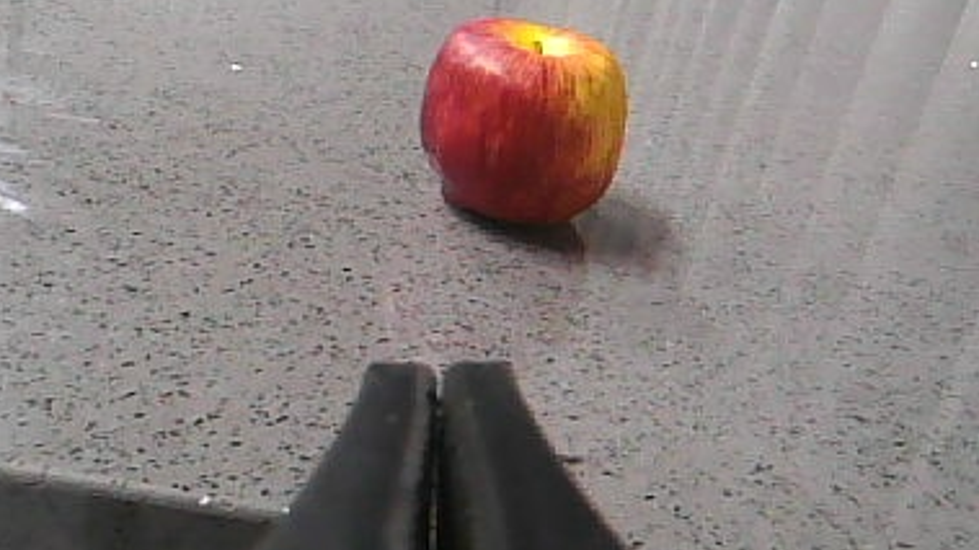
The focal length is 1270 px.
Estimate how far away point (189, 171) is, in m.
0.44
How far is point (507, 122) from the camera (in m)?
0.42
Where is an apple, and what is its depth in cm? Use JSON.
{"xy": [528, 99], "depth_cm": 41.6}
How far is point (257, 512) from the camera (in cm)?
28.6
